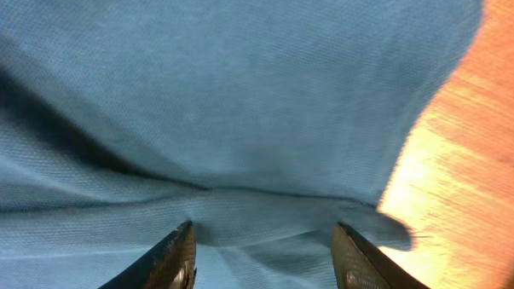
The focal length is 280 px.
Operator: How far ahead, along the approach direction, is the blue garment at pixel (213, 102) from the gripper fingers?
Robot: 0.020 meters
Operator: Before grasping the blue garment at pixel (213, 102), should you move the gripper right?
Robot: no
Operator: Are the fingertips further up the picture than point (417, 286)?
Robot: yes
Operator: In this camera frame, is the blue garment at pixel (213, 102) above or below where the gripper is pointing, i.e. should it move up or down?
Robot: up
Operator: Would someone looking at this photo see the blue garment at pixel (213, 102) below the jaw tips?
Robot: no
